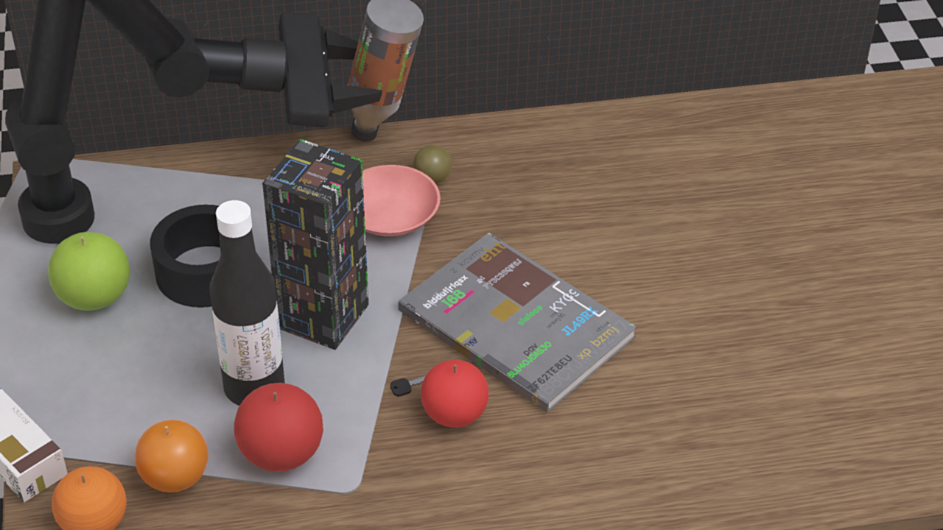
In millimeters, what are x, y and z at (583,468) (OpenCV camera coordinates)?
(105, 191, 1594)

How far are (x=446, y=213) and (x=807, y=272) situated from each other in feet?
1.28

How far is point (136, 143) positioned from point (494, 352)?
78.6 centimetres

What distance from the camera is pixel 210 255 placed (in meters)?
1.79

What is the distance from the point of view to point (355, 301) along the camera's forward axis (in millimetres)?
1699

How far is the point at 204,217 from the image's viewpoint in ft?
5.79

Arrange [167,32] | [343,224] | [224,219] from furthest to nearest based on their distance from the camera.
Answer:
[167,32] > [343,224] > [224,219]

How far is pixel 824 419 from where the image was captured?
1639 millimetres

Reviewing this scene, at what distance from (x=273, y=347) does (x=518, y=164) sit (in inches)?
16.87

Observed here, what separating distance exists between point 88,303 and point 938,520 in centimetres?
84.7

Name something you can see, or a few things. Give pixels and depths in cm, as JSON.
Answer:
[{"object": "bowl", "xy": [398, 199], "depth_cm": 184.5}, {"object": "box", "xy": [317, 242], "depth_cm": 159.3}]

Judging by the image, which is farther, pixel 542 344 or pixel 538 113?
pixel 538 113

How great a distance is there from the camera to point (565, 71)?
229.3cm

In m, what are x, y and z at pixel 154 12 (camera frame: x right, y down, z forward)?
(-0.321, -0.255, 1.716)

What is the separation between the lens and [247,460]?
156.3 cm

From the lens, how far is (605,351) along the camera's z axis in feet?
5.50

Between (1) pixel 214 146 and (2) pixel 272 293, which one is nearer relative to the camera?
(2) pixel 272 293

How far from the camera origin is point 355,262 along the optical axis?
166.5 cm
